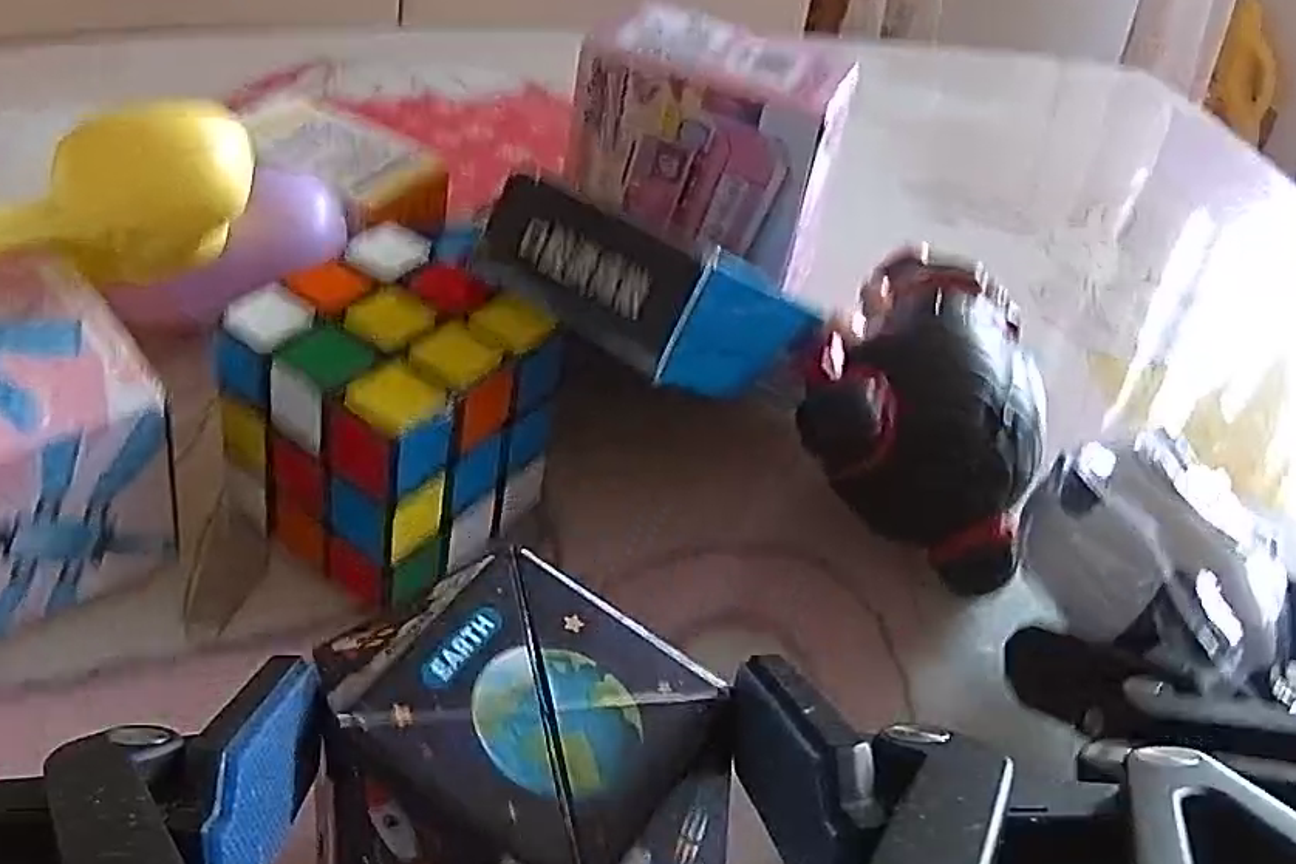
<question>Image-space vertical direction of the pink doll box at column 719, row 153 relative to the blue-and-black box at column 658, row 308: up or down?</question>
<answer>up</answer>
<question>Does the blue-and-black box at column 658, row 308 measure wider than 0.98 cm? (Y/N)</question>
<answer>Y</answer>
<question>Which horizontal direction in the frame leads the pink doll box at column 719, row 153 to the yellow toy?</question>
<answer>left</answer>
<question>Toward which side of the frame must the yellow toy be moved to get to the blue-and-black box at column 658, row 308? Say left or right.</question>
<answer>right</answer>
